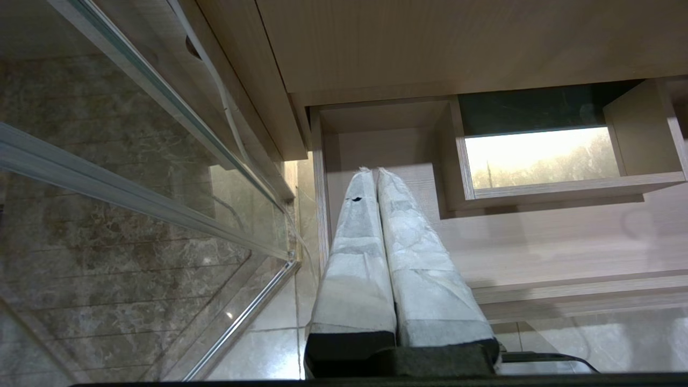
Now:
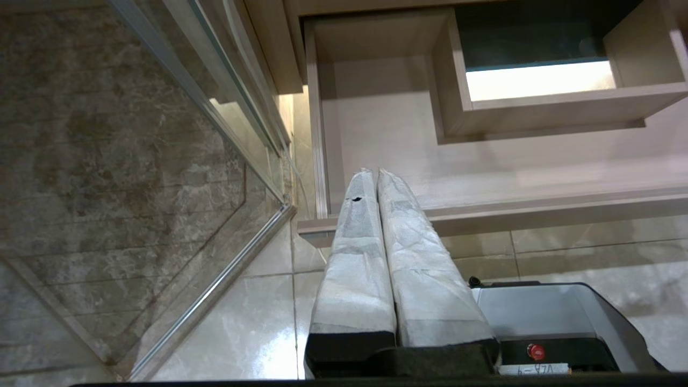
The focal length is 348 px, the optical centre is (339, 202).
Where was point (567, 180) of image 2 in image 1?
[567, 255]
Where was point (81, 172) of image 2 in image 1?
[90, 224]
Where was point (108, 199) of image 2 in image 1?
[116, 252]
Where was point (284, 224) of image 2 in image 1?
[288, 278]
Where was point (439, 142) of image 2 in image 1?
[442, 216]
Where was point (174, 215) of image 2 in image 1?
[181, 269]
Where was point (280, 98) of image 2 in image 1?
[285, 163]
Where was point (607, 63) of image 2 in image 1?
[606, 131]
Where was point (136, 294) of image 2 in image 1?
[144, 349]
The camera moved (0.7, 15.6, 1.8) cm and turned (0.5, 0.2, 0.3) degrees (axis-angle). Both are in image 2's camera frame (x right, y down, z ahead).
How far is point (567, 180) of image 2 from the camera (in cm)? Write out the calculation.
In image 1: (567, 255)
Lens distortion: small
With the camera's turn undone = (567, 255) rotated by (-0.5, -0.2, -0.3) degrees = (566, 257)
Disparity in y = 257 - 180 = 77 px
Pixels from centre = 257 - 202 = 55 px
Depth = (focal length * move down - pixels from centre * move ahead) / disparity = (348 * 15.6 - 55 * 1.8) / 77 = (5428.8 - 99) / 77 = 5329.8 / 77 = 69.2 cm
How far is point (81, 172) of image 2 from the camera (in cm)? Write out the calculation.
In image 1: (90, 224)
Lens distortion: small
With the camera's turn undone = (90, 224) rotated by (-0.5, -0.2, -0.3) degrees = (88, 228)
Disparity in y = 228 - 172 = 56 px
Pixels from centre = 228 - 202 = 26 px
Depth = (focal length * move down - pixels from centre * move ahead) / disparity = (348 * 15.6 - 26 * 1.8) / 56 = (5428.8 - 46.8) / 56 = 5382 / 56 = 96.1 cm
